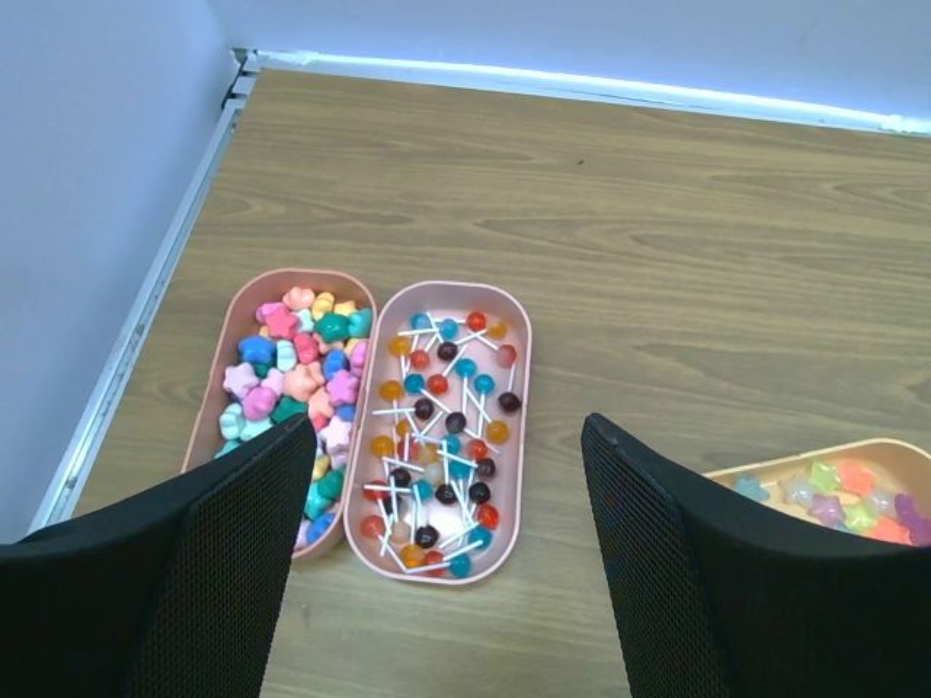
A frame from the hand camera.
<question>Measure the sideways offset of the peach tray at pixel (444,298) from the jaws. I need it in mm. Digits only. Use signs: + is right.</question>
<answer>-11</answer>
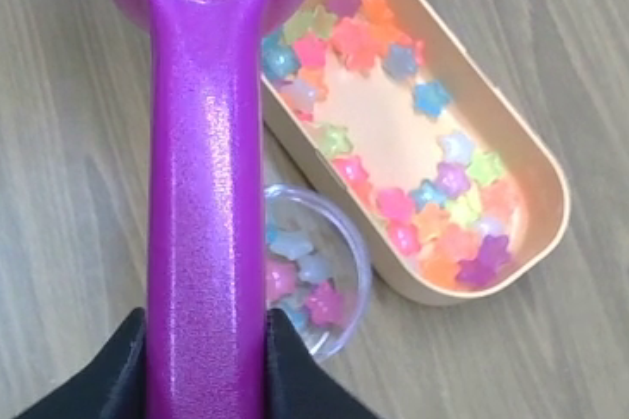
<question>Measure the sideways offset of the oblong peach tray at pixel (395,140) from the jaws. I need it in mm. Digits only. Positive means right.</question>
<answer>96</answer>
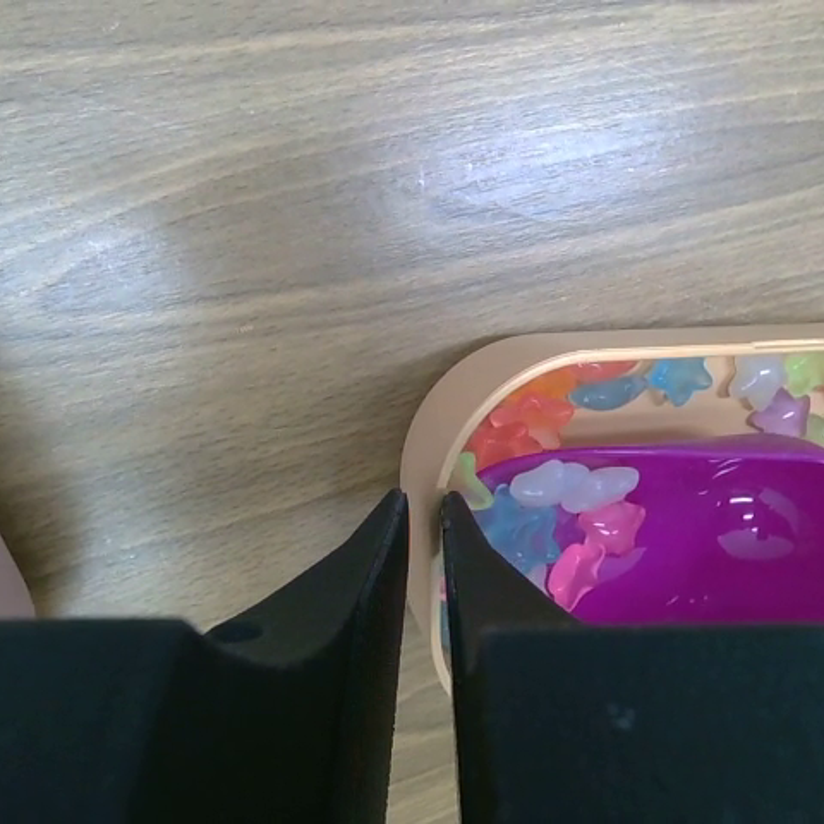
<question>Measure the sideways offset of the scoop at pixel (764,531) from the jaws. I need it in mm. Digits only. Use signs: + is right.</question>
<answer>95</answer>
